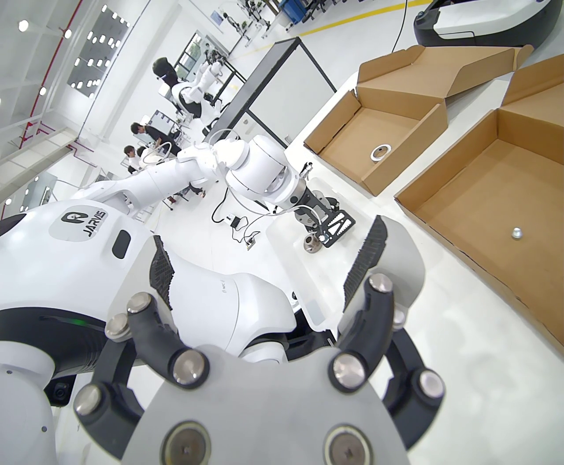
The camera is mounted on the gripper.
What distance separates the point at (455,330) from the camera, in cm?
28.9 cm
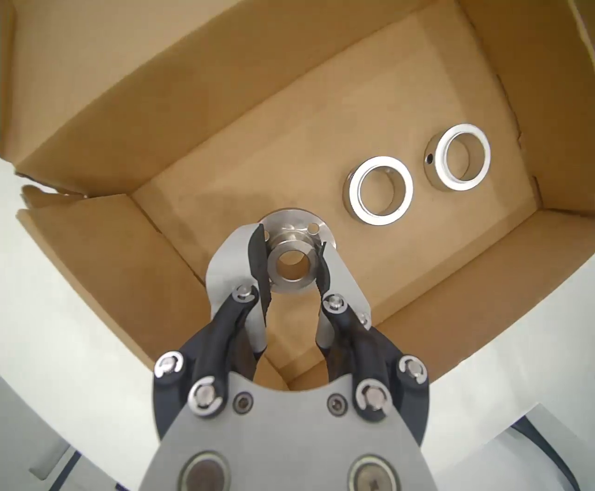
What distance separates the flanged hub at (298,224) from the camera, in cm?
13.1 cm
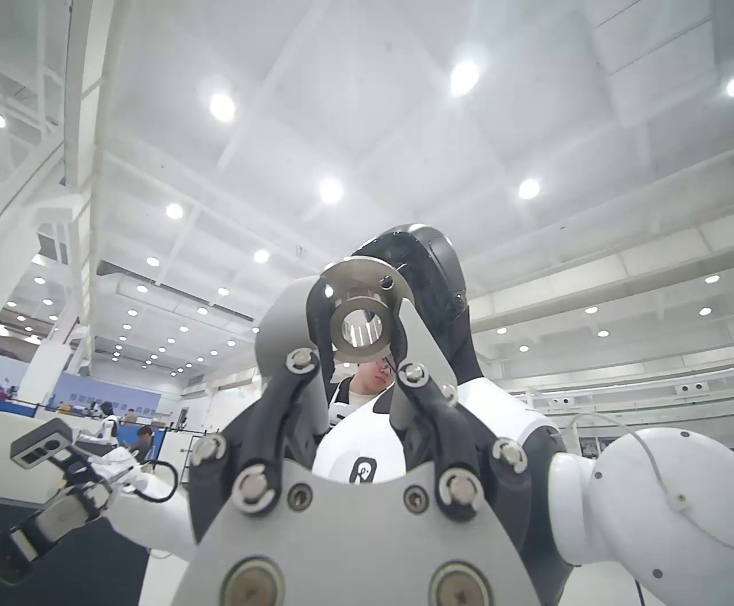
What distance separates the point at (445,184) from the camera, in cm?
452.0 cm
